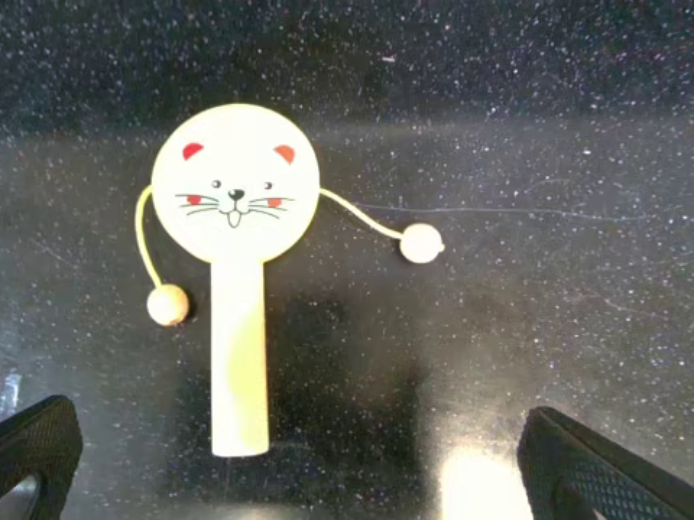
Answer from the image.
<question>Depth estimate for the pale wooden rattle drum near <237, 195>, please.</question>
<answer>5.2 inches</answer>
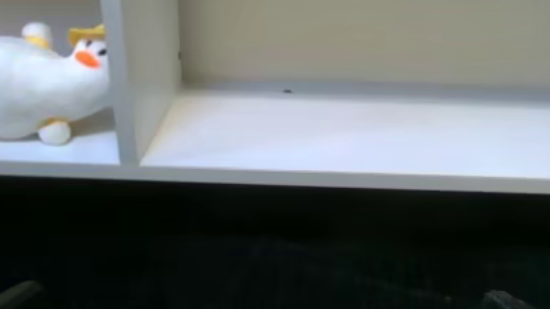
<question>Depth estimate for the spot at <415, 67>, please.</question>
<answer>19.1 inches</answer>
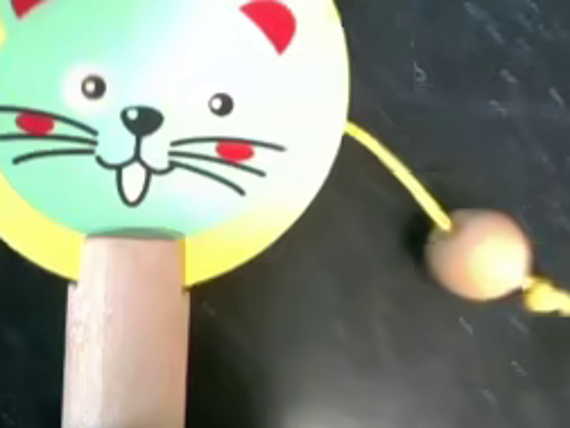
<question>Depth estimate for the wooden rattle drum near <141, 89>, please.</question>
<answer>3.0 inches</answer>
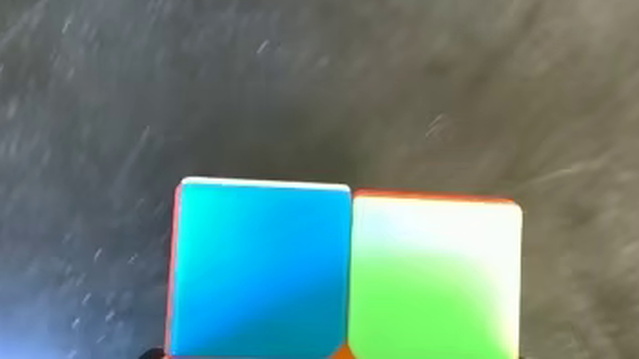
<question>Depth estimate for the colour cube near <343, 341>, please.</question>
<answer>3.2 inches</answer>
